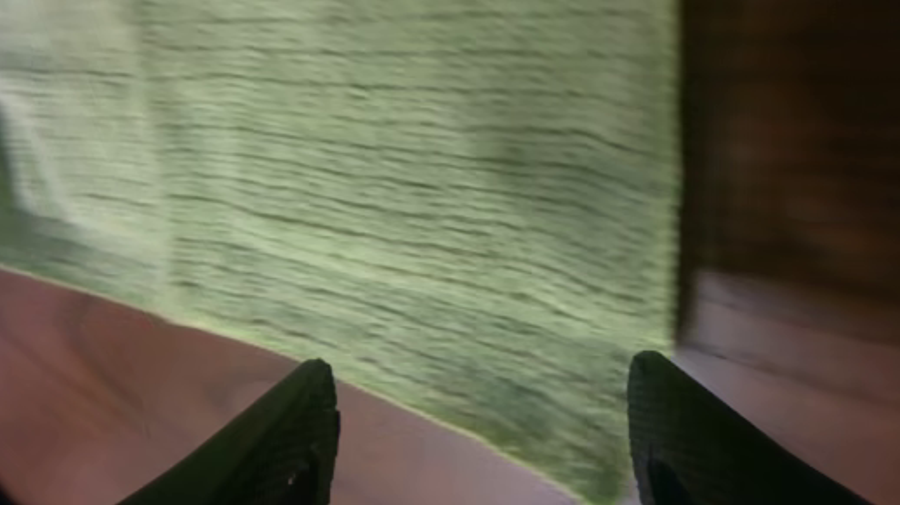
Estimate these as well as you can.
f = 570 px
Would the gripper have to move left or right to meet the cloth seen at 308,108?
Answer:
I'm going with left.
Is the gripper going to be short of the cloth seen at 308,108 even after moving 9 centimetres in the direction it points? True or false?
Answer:
false
Up or down in the image to point at the cloth seen at 308,108?
Answer:
Shift up.
